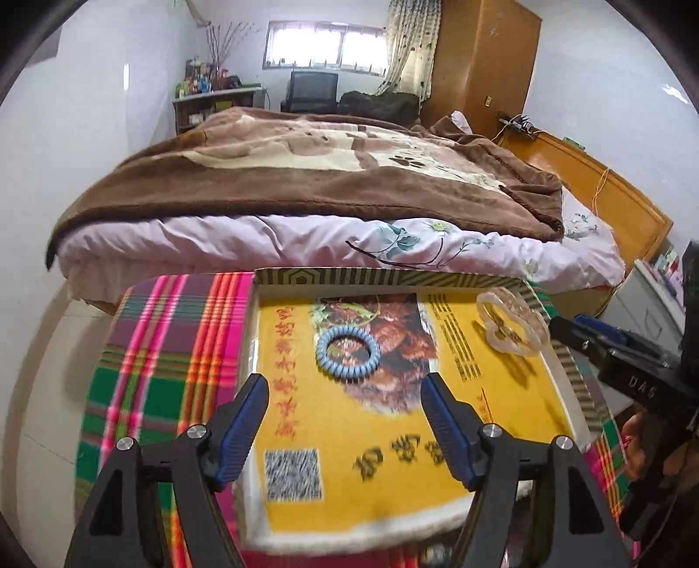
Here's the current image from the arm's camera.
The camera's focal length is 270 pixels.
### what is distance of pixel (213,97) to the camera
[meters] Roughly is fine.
around 1.54 meters

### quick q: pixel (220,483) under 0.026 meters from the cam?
no

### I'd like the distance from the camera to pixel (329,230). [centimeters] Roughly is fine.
around 46 centimeters

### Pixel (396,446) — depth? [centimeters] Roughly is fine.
around 18 centimeters

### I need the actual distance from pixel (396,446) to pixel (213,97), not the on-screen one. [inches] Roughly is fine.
around 101 inches

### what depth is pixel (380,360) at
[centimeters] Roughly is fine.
around 23 centimeters

